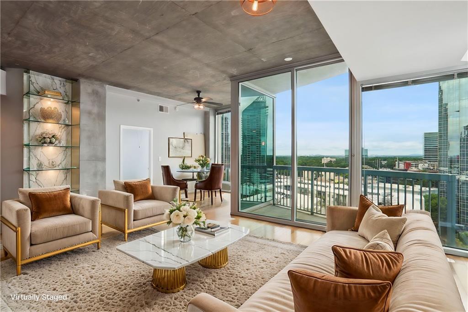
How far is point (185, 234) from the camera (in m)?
2.459
